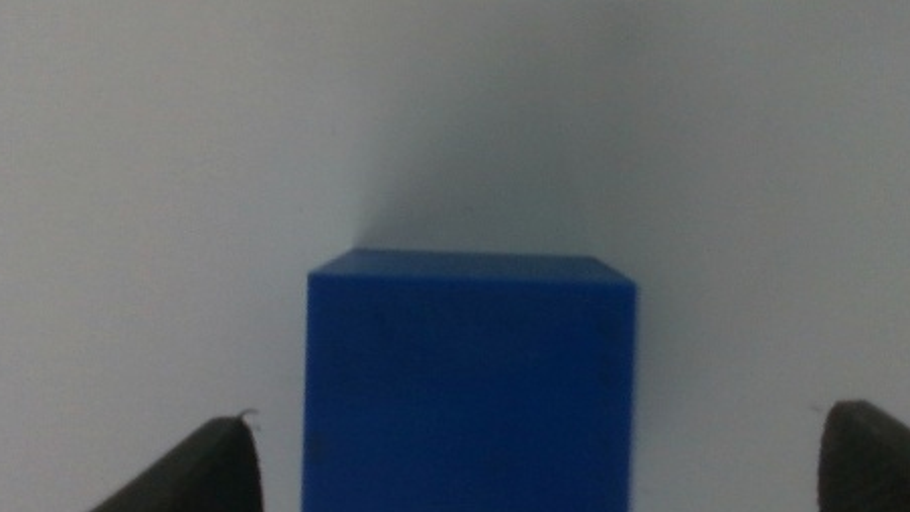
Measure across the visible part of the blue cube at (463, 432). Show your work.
True span: about 5.3 cm
Edges: (303, 427), (630, 438)
Apparent span = sqrt((630 - 303)^2 + (438 - 427)^2) = 327 px
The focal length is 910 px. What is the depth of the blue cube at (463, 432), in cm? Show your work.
Depth = focal length * true span / apparent span = 910 * 5.3 / 327 = 14.7 cm
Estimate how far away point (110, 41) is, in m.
0.180
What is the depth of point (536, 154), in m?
0.185
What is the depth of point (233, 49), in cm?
18.1
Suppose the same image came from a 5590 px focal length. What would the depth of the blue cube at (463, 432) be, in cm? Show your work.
Depth = focal length * true span / apparent span = 5590 * 5.3 / 327 = 90.6 cm
